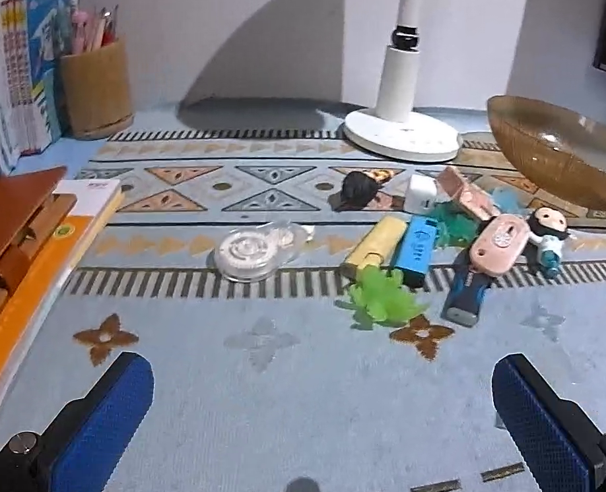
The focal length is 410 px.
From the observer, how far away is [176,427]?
18.4cm

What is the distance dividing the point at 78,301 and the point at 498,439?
274 mm

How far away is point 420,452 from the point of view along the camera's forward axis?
0.180 meters

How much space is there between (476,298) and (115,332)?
238 millimetres

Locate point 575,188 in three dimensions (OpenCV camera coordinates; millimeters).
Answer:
(284, -60, 353)

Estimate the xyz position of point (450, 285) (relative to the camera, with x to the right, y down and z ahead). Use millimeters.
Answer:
(108, 30, 285)

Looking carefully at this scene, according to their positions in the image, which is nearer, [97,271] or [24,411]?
[24,411]

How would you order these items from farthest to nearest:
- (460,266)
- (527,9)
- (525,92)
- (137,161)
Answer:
(525,92), (527,9), (137,161), (460,266)

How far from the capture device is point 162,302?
255 mm

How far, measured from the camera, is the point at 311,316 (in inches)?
9.99

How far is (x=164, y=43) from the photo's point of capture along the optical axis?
50.3 cm

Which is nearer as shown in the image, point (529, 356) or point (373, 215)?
point (529, 356)

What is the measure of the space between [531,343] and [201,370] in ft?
0.694

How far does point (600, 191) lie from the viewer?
1.103 feet

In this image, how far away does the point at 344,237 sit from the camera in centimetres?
32.7

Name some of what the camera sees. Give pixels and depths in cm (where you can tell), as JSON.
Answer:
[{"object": "green toy", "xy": [381, 304], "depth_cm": 24.8}, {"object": "amber glass bowl", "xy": [575, 155]}, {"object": "white desk lamp", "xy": [404, 129], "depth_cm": 49.5}, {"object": "yellow highlighter", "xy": [374, 248], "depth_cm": 29.6}, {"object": "small figurine", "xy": [549, 235], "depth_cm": 30.4}, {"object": "clear tape dispenser", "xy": [252, 254]}]

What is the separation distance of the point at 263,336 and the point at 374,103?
45.2 centimetres

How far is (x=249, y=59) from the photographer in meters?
0.529
